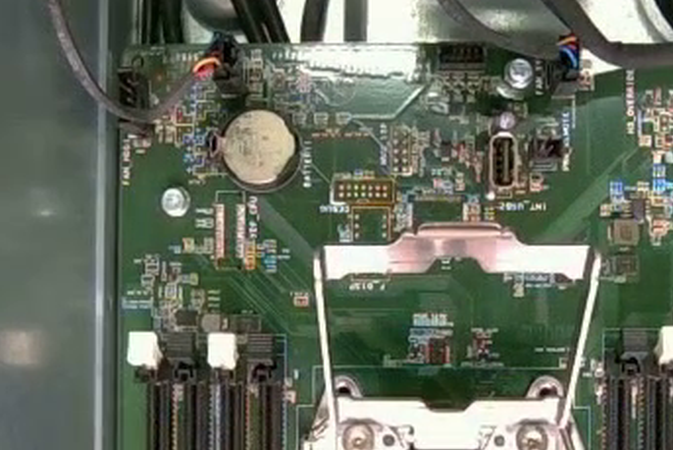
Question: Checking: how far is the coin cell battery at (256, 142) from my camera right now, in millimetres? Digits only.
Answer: 207

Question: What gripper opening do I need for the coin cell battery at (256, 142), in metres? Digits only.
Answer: 0.021

